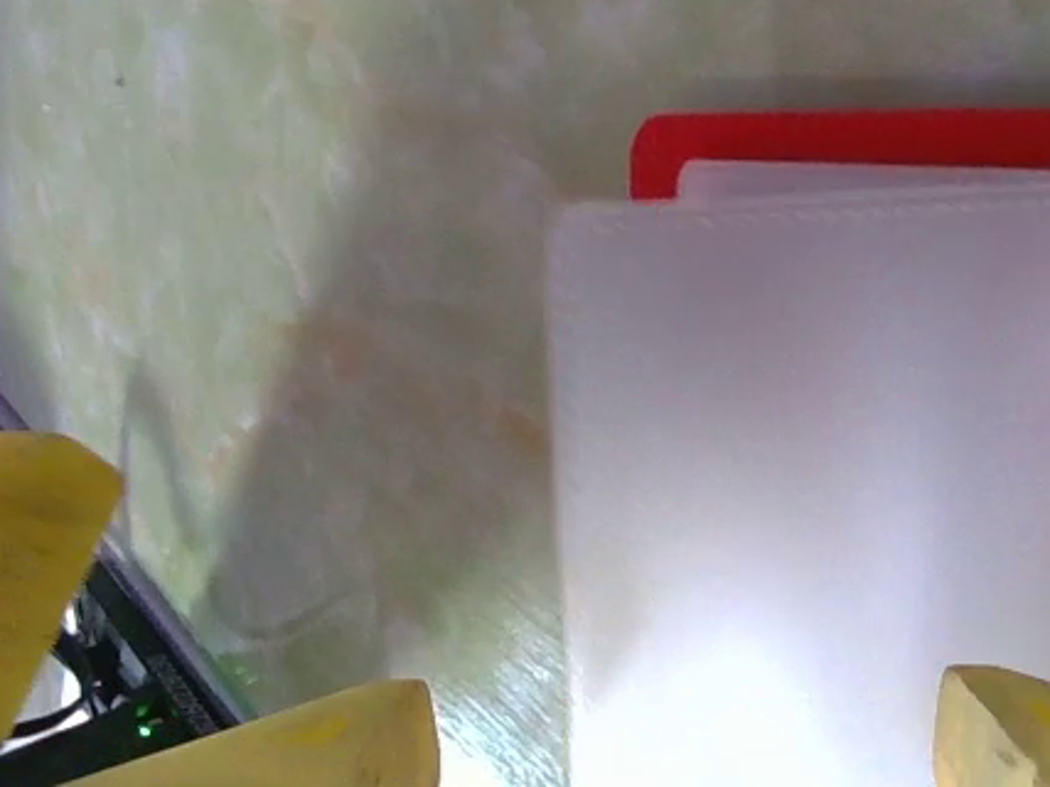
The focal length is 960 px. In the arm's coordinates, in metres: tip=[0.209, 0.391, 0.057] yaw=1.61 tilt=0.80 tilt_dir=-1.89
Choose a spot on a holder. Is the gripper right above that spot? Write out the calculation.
Holder: pixel (1029, 143)
Going straight down, the gripper lands at: (902, 590)
Gap right in the picture ≈ 0.014 m
Gap up in the picture ≈ 0.054 m
Picture right, in the arm's axes = (cos(yaw), sin(yaw)) = (cos(1.61), sin(1.61)) = (-0.039, 0.999)
Picture up, in the arm's axes = (-sin(yaw), cos(yaw)) = (-0.999, -0.039)
Move = gap right × picture right + gap up × picture up = 0.014 × (-0.039, 0.999) + 0.054 × (-0.999, -0.039) = (-0.054, 0.012) m
Goal = tip + move = (0.209, 0.391) + (-0.054, 0.012) = (0.155, 0.403) m
Distance to move = √((-0.054)² + 0.012²) = 0.055 m
Lined up (within 0.02 m)? 0.055 ≥ 0.02, so no
